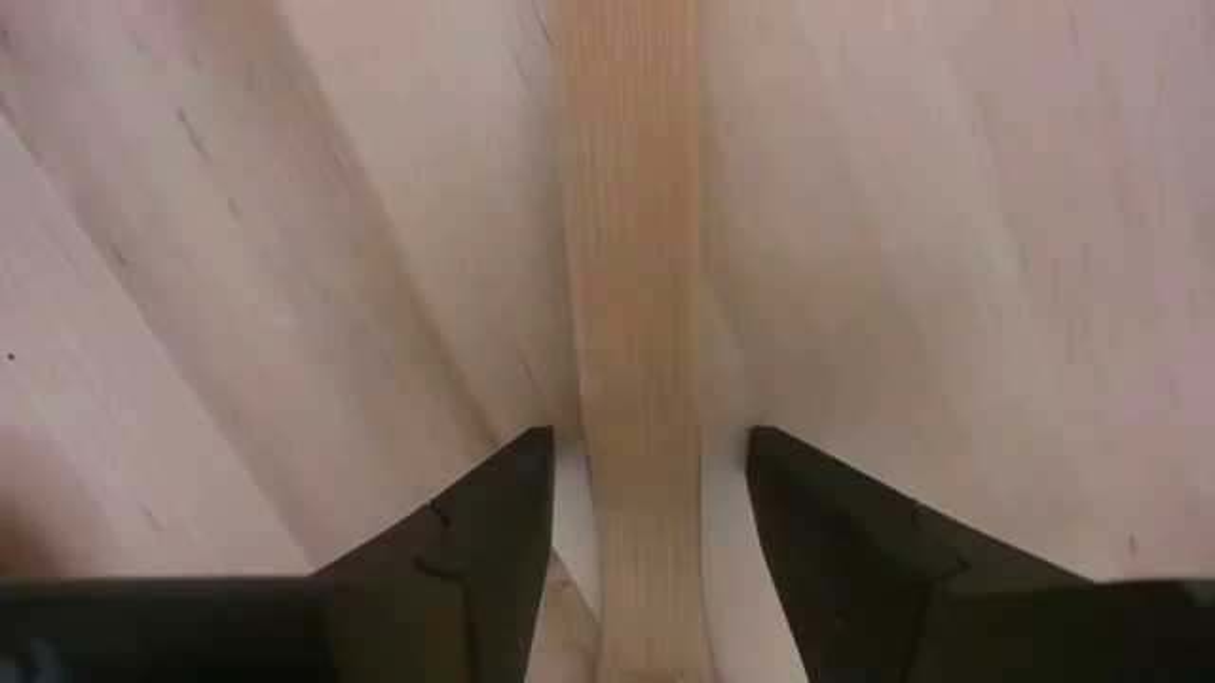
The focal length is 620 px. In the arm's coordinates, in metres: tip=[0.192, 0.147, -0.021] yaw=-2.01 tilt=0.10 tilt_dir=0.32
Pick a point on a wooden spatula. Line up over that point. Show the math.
Wooden spatula: pixel (636, 361)
Going straight down, the gripper lands at: (661, 449)
Offset right in the picture ≈ -0.004 m
Offset up in the picture ≈ 0.019 m
Picture right, in the arm's axes = (cos(yaw), sin(yaw)) = (cos(-2.01), sin(-2.01)) = (-0.425, -0.905)
Picture up, in the arm's axes = (-sin(yaw), cos(yaw)) = (0.905, -0.425)
Move = offset right · picture right + offset up · picture up = -0.004 · (-0.425, -0.905) + 0.019 · (0.905, -0.425) = (0.019, -0.004) m
Goal = tip + move = (0.192, 0.147) + (0.019, -0.004) = (0.211, 0.143) m
Length of the move = √(0.019² + (-0.004)²) = 0.019 m
Already lined up (within 0.02 m)? 0.019 < 0.02, so yes
